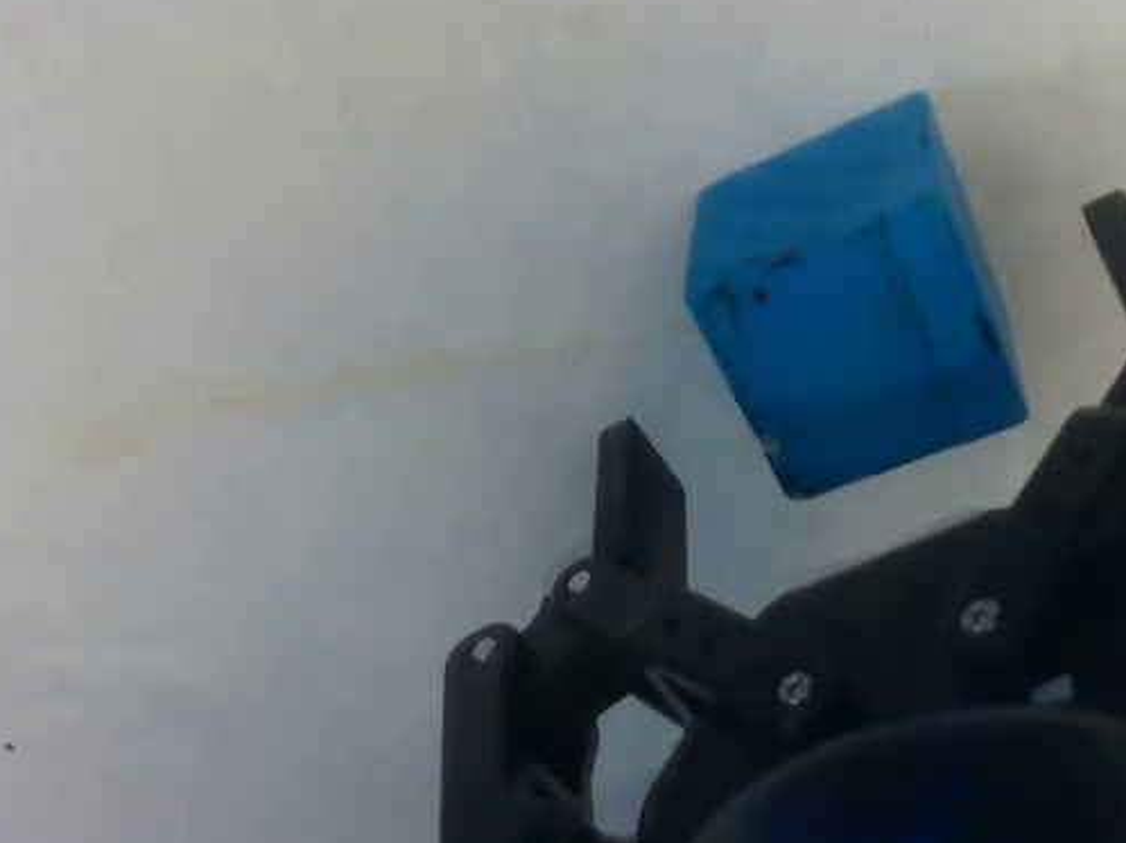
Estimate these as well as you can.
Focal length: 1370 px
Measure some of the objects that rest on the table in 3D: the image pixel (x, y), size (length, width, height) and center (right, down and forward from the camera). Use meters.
- blue cube: [842, 285], [0.050, 0.049, 0.053], [0.058, -0.026, 0.265] m

